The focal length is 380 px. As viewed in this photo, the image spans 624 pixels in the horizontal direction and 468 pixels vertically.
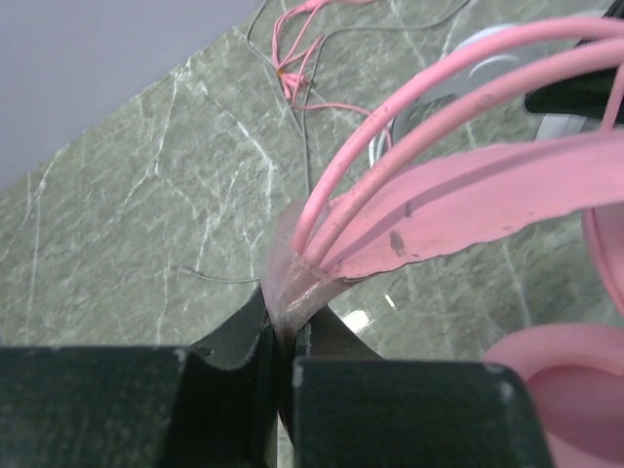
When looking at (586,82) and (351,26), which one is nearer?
(586,82)

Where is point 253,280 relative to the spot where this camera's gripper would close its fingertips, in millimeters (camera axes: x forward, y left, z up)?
(324, 66, -37)

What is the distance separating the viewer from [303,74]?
0.542 metres

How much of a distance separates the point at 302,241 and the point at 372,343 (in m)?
0.345

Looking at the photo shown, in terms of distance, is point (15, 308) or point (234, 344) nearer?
point (234, 344)

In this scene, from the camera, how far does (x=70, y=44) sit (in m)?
0.520

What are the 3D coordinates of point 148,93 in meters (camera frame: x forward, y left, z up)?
(0.614, 0.263, 0.233)

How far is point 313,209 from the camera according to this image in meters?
0.099

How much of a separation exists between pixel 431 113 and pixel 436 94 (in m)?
0.027

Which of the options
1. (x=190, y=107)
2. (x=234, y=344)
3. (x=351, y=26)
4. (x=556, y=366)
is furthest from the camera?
(x=190, y=107)

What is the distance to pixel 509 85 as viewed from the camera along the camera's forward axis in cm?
8.1

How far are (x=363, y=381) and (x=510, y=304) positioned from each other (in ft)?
1.363

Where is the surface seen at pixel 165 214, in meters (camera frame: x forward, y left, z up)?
(0.538, 0.205, 0.030)

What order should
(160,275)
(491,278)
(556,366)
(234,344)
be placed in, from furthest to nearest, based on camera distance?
(160,275)
(491,278)
(556,366)
(234,344)

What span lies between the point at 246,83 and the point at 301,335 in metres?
0.548

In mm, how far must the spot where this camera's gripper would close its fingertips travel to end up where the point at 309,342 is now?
66

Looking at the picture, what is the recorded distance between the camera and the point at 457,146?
1.491 feet

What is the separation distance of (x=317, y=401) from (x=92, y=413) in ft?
0.062

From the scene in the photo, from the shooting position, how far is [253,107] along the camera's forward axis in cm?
55.0

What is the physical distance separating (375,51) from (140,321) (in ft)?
1.585

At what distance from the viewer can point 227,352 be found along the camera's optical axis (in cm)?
7.6

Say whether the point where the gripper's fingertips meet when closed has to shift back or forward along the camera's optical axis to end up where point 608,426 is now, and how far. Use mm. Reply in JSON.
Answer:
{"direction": "forward", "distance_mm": 30}

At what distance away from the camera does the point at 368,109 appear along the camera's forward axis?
1.642 feet

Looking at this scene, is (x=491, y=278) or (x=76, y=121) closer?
(x=491, y=278)

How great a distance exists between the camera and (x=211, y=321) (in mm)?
474

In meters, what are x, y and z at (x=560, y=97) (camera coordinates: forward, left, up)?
(0.253, -0.167, 0.093)

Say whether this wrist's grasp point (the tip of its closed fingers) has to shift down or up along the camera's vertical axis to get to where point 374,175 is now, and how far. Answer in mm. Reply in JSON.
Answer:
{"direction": "up", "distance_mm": 32}
